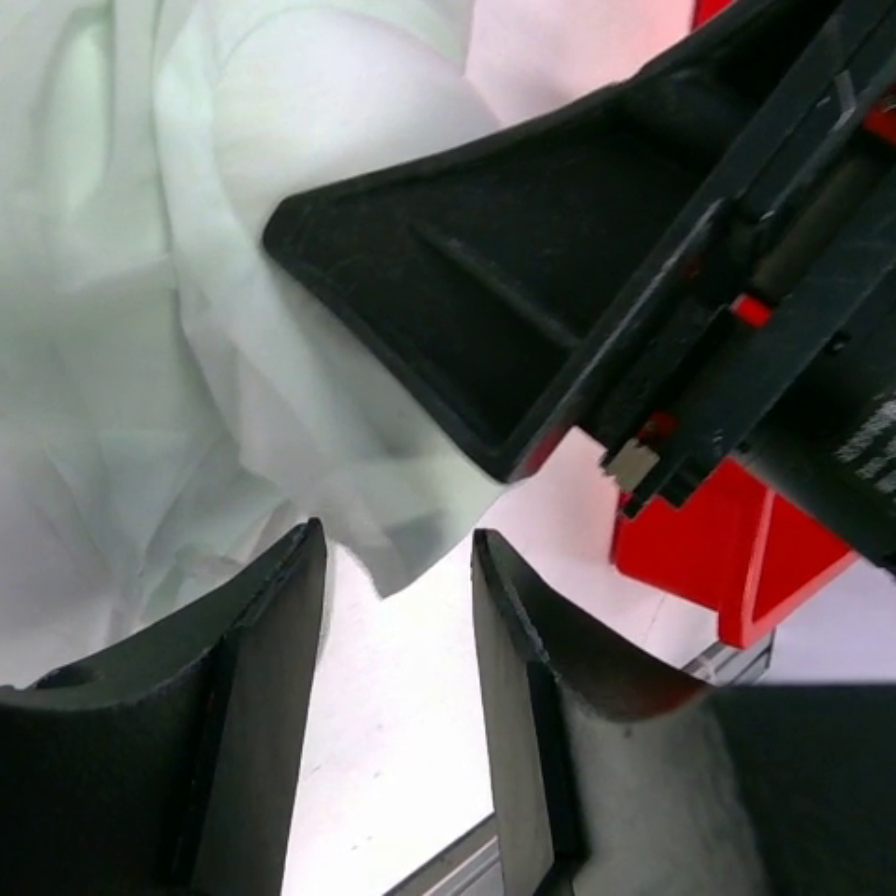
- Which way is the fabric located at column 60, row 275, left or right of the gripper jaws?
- left
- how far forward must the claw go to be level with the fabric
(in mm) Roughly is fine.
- The fabric is 49 mm ahead.
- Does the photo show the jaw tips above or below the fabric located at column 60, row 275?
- The jaw tips appear below the fabric located at column 60, row 275 in the photo.
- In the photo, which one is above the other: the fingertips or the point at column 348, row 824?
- The fingertips appear above the point at column 348, row 824 in the photo.
